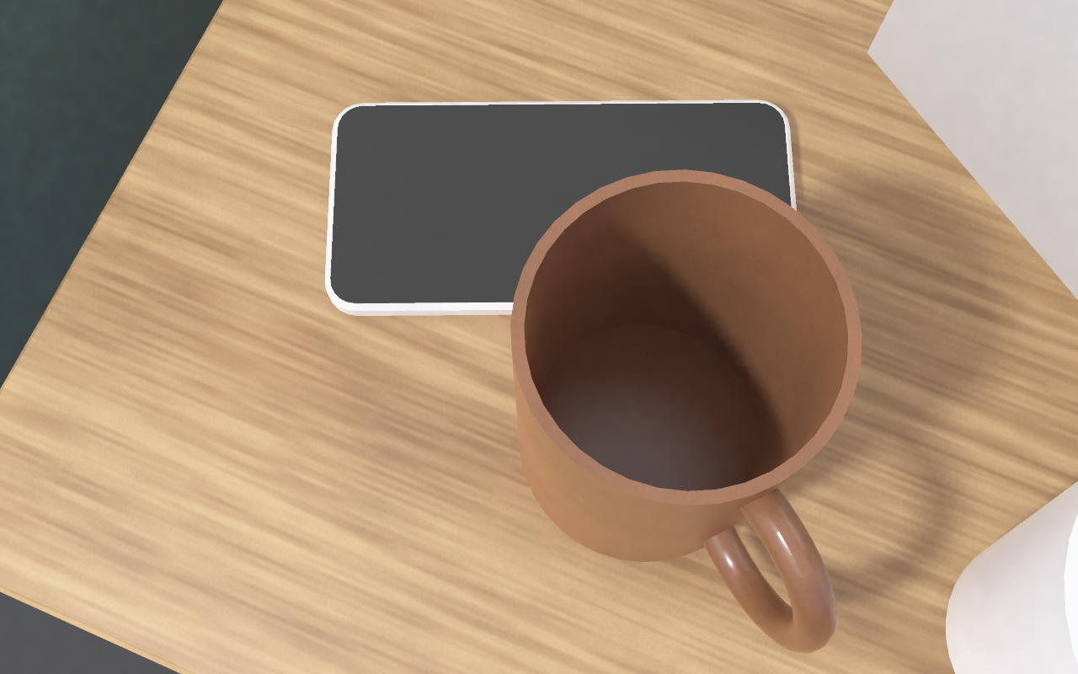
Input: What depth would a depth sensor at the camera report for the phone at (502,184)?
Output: Approx. 37.5 cm.
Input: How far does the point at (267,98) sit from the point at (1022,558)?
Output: Approx. 27.5 cm.
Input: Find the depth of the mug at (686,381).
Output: Approx. 35.9 cm.
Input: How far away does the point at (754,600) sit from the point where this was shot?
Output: Approx. 30.9 cm.
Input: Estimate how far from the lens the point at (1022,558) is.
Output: Approx. 27.2 cm.
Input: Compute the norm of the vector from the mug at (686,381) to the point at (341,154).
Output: Approx. 13.5 cm.
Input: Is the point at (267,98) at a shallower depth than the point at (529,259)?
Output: No.
